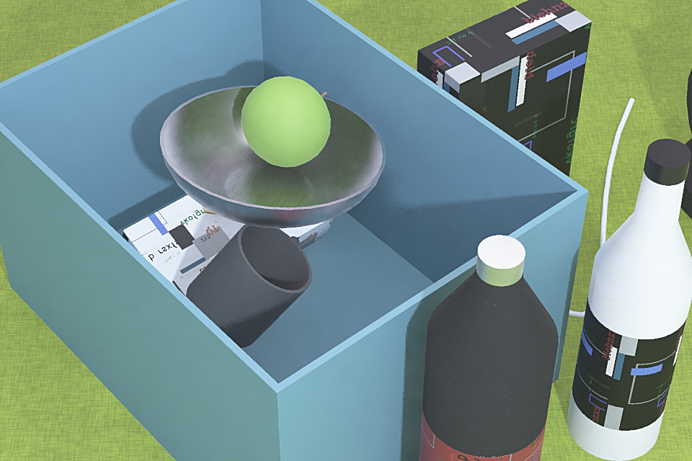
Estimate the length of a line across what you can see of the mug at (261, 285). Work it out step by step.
Actual size ≈ 7.1 cm
Edge pixels: (222, 249), (286, 309)
Size in pixels = sqrt((286 - 222)^2 + (309 - 249)^2) = 88 px
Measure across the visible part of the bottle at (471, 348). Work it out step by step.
Actual size ≈ 8.6 cm
Edge pixels: (426, 345), (556, 354)
Size in pixels = sqrt((556 - 426)^2 + (354 - 345)^2) = 130 px
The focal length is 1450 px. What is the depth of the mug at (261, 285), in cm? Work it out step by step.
Distance = focal length * actual size / size in pixels = 1450 * 7.1 / 88 = 117.0 cm
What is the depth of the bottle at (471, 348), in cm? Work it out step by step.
Distance = focal length * actual size / size in pixels = 1450 * 8.6 / 130 = 95.9 cm
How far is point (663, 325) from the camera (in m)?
1.073
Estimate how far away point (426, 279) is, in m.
1.328
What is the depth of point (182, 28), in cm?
128.3
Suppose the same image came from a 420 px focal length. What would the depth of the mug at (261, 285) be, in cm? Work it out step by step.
Distance = focal length * actual size / size in pixels = 420 * 7.1 / 88 = 33.9 cm
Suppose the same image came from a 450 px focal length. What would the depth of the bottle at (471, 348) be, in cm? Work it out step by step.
Distance = focal length * actual size / size in pixels = 450 * 8.6 / 130 = 29.8 cm
